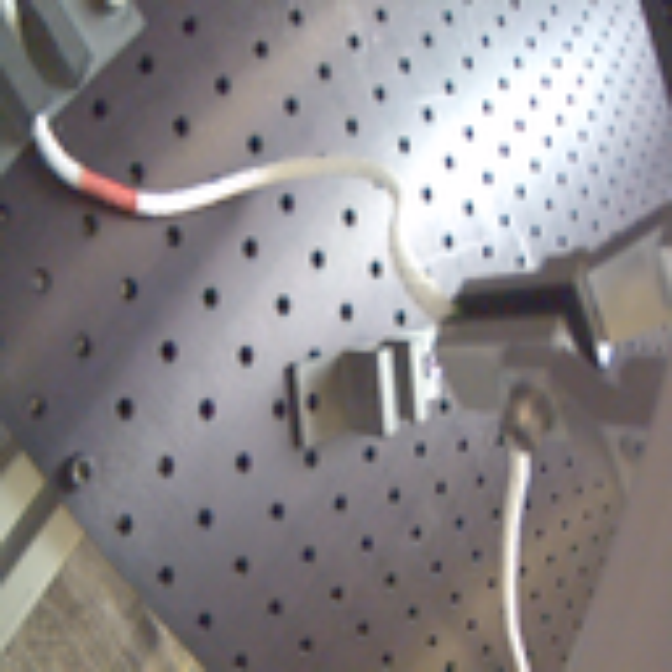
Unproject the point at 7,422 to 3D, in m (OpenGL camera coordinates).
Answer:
(-0.125, -0.023, -0.181)

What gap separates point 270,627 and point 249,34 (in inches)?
8.18

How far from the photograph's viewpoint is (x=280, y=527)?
0.818 ft

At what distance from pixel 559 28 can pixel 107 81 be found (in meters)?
0.331

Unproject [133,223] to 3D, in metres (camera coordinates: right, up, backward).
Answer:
(-0.083, 0.035, -0.209)

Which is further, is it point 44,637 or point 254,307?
point 44,637

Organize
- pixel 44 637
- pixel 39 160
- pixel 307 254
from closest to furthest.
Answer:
1. pixel 39 160
2. pixel 307 254
3. pixel 44 637

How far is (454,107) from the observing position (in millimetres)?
309

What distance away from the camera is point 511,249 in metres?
0.340

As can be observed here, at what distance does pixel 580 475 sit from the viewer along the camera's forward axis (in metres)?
0.396

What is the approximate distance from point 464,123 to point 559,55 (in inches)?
5.02

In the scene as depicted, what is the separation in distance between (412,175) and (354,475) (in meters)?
0.123

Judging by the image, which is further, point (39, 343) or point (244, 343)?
point (244, 343)

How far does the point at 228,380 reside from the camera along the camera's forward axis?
0.767ft

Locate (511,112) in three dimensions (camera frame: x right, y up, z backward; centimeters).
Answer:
(11.2, 11.2, -34.0)

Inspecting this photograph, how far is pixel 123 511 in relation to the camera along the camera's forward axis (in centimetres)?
20.8

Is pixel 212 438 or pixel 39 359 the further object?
pixel 212 438

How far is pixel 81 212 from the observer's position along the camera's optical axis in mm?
196

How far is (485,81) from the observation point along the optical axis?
32.5cm

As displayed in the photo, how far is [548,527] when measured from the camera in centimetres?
37.3

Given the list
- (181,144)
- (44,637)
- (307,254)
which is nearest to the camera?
(181,144)

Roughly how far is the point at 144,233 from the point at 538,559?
1.011ft

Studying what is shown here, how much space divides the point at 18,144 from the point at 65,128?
0.77 inches
